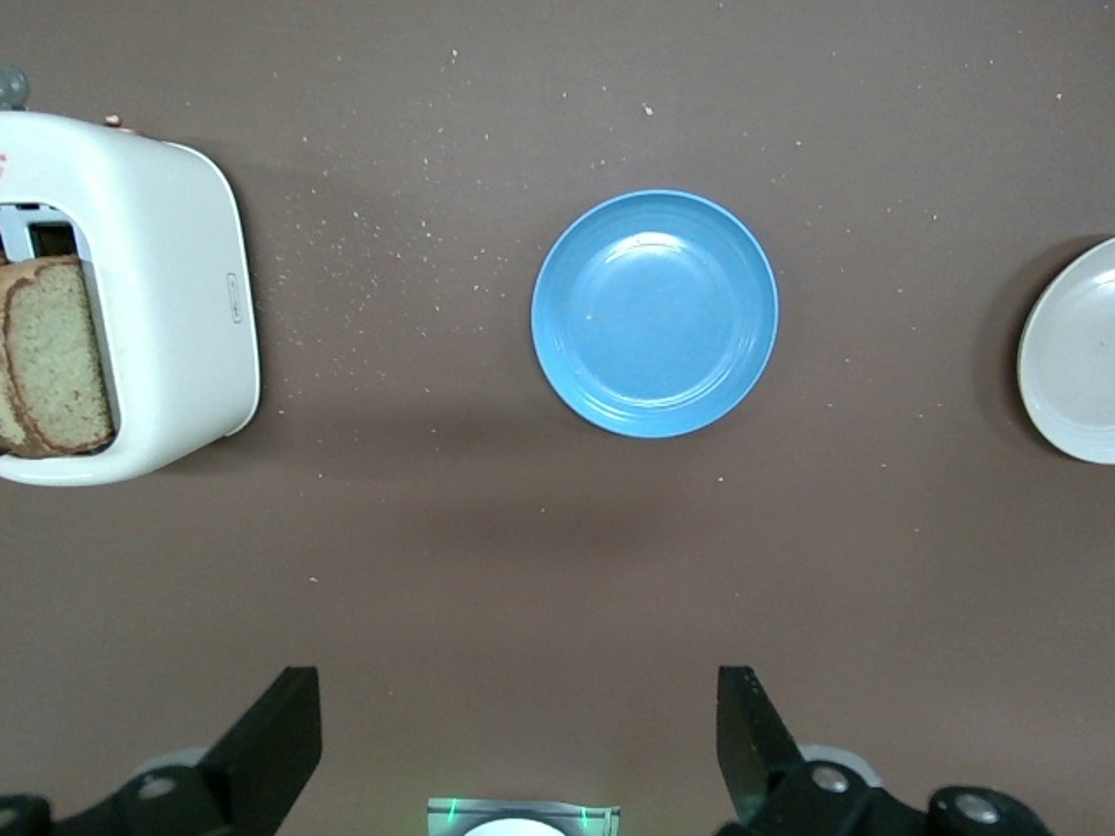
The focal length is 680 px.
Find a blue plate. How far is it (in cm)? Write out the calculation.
Position in the image: (655, 295)
Edges: (532, 314), (777, 314)
Size in the image = 777 - 532 = 245 px
True size ~ 19.8 cm
Depth = focal length * true size / size in the image = 680 * 19.8 / 245 = 55.0 cm
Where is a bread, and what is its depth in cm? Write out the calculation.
Position in the image: (56, 413)
Edges: (35, 260), (59, 454)
Size in the image = sqrt((59 - 35)**2 + (454 - 260)**2) = 195 px
True size ~ 10.5 cm
Depth = focal length * true size / size in the image = 680 * 10.5 / 195 = 36.6 cm
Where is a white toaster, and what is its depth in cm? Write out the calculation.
Position in the image: (148, 208)
Edges: (129, 133), (129, 478)
Size in the image = 478 - 133 = 345 px
True size ~ 21.9 cm
Depth = focal length * true size / size in the image = 680 * 21.9 / 345 = 43.2 cm
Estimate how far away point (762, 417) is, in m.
0.588
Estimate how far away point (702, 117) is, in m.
0.529
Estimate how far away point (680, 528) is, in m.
0.613
